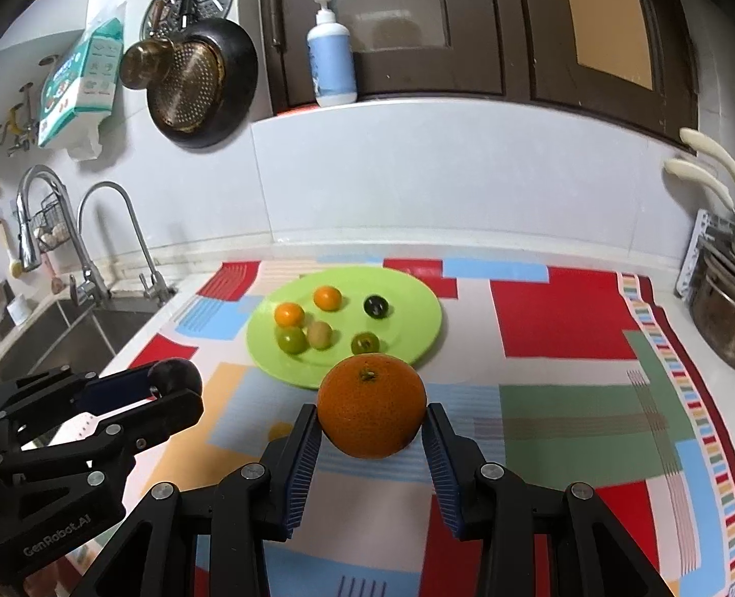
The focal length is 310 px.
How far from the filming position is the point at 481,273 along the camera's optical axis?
420mm

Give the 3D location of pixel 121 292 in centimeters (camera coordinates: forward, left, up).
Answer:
(56.9, 57.3, 3.0)

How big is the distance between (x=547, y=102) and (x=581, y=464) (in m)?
0.468

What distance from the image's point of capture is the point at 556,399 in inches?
9.36

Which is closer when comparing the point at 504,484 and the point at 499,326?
the point at 504,484

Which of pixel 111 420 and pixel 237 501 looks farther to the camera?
pixel 111 420

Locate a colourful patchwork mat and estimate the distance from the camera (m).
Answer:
(571, 333), 0.309 m

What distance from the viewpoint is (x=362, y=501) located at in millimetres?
186

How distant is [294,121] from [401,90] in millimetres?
164

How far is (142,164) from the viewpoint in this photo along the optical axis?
459 millimetres

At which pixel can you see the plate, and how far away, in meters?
(418, 292), 0.374 meters

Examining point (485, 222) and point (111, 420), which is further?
point (485, 222)

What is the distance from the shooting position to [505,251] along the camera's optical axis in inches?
16.31

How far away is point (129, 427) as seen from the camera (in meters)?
0.091

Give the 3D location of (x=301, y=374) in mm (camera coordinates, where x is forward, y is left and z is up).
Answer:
(278, 61, -69)

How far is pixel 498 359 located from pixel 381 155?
298 millimetres

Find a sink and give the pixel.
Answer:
[56, 344]

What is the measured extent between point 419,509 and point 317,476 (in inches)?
3.14

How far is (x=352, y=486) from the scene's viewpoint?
19.7cm

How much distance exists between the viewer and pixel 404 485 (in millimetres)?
194
